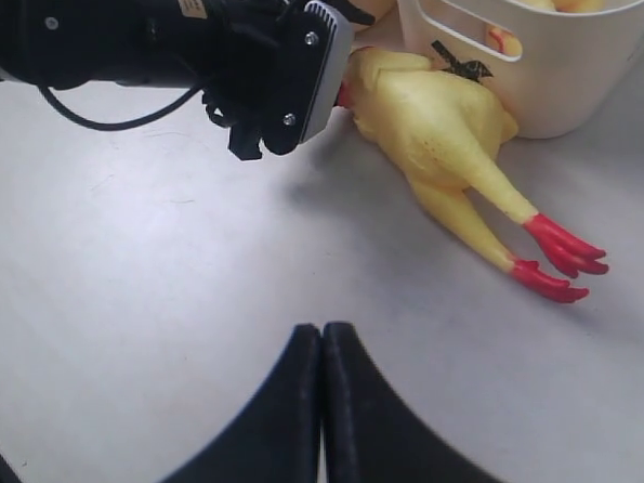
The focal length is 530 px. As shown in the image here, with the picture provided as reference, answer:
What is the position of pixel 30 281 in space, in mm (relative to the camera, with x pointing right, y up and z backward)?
(-246, -33, -456)

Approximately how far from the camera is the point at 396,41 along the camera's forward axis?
0.469 m

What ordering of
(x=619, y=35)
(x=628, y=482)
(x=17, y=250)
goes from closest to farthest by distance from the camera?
(x=619, y=35)
(x=628, y=482)
(x=17, y=250)

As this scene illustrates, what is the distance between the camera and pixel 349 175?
0.429 meters

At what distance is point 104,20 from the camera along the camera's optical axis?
22.8 centimetres

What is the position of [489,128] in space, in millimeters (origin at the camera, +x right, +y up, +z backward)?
(112, 76, -355)

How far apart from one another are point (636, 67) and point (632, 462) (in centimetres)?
28.6

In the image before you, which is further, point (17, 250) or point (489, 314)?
point (17, 250)

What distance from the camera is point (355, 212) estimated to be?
1.365 ft

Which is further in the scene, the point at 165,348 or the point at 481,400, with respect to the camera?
the point at 165,348

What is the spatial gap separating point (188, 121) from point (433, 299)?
10.66 inches

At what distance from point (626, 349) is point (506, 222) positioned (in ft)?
0.361

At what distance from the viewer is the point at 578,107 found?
359 millimetres

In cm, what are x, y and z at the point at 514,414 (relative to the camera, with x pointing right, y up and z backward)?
(12.1, -10.8, -34.4)

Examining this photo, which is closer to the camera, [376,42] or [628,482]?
[628,482]

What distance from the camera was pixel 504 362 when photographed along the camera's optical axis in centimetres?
35.5

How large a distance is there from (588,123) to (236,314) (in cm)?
30.3

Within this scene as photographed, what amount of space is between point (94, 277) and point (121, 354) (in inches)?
2.86

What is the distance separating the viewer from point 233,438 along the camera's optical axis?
0.245ft

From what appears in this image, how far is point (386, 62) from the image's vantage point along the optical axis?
14.29 inches

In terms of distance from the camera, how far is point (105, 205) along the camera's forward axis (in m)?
0.469

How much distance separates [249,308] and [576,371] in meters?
0.227

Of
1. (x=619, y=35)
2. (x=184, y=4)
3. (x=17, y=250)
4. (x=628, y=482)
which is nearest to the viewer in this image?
(x=184, y=4)
